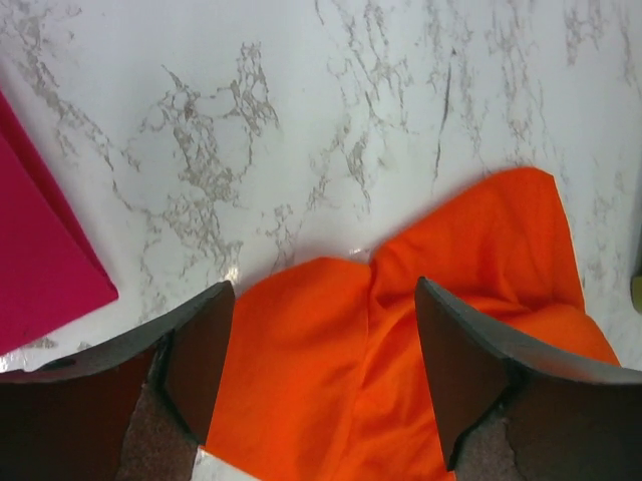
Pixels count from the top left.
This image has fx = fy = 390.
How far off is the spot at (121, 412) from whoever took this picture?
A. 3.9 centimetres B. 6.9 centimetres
B.

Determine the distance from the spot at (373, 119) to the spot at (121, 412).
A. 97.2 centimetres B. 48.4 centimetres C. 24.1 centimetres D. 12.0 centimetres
C.

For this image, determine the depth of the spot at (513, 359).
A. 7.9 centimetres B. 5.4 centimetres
A.

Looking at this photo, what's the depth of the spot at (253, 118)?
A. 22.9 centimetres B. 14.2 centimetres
A.

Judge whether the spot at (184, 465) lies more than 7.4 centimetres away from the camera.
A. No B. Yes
B.

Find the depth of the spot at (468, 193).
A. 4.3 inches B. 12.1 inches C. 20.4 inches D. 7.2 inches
B.

